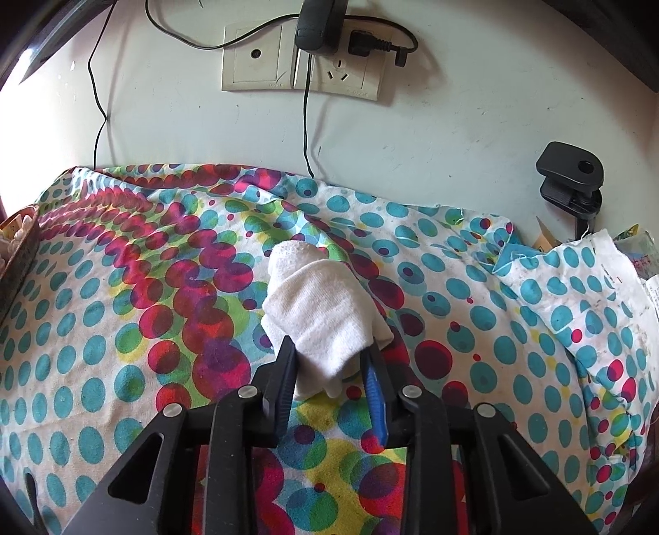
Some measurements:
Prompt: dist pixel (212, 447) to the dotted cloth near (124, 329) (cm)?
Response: 14

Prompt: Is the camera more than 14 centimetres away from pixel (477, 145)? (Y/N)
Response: Y

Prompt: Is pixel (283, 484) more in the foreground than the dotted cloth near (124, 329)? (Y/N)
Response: Y

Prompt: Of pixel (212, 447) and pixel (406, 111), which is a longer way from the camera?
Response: pixel (406, 111)

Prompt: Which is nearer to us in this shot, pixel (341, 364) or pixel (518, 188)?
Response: pixel (341, 364)

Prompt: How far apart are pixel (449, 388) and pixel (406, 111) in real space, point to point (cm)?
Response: 25

